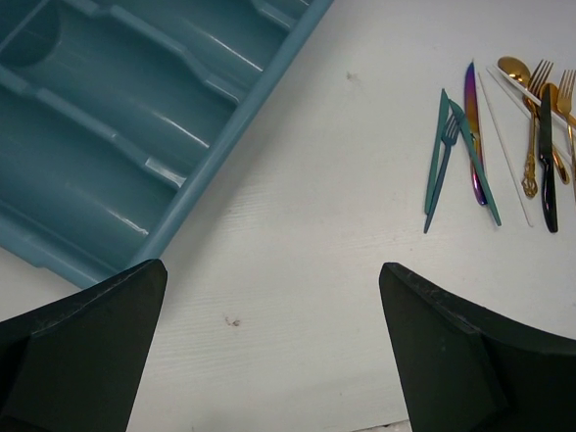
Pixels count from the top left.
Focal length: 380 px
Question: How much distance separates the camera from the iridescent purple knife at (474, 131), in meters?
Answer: The estimated depth of the iridescent purple knife at (474, 131) from the camera is 0.525 m.

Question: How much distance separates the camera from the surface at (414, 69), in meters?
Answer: The surface at (414, 69) has a depth from the camera of 0.538 m.

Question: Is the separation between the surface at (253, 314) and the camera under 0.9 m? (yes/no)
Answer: yes

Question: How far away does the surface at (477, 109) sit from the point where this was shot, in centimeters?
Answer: The surface at (477, 109) is at a depth of 53.6 cm.

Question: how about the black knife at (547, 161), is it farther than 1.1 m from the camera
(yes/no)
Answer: no

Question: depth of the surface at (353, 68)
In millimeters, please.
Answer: Measured from the camera, the surface at (353, 68) is 524 mm away.

